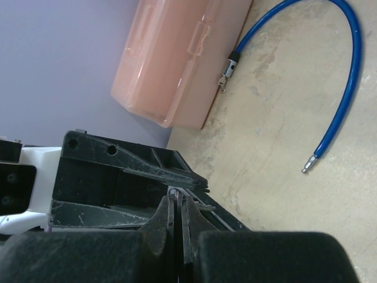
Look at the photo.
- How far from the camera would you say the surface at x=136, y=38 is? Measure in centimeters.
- 61.4 centimeters, roughly.
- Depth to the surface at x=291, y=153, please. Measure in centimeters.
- It's roughly 45.2 centimeters from the lens.
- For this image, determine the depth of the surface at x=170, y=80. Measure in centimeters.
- Approximately 57.7 centimeters.
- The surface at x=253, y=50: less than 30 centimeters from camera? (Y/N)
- N
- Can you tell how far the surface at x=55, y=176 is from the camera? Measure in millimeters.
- Its depth is about 207 millimeters.
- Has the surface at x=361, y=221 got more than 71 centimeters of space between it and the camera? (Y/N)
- N
